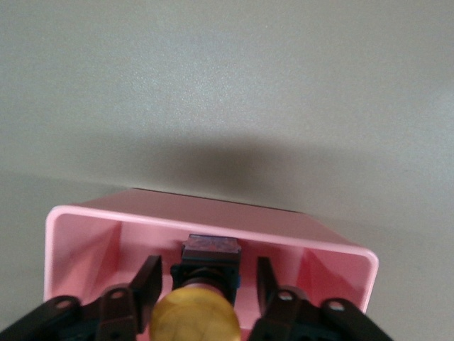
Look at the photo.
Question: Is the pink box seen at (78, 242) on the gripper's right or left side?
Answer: Left, judging by the image.

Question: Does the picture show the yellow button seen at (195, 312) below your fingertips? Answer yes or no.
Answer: Yes.

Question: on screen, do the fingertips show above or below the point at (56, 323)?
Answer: In the image, the fingertips are above the point at (56, 323).

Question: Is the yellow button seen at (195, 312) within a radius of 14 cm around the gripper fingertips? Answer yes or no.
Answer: yes

